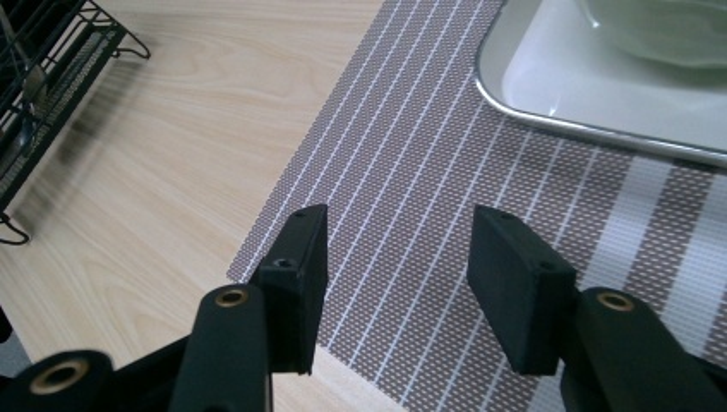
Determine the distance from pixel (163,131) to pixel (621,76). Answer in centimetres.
29.3
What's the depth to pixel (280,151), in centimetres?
21.9
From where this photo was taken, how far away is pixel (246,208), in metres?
0.214
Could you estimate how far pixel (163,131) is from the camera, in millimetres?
287
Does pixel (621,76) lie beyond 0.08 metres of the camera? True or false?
true
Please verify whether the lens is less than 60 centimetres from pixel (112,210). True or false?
true
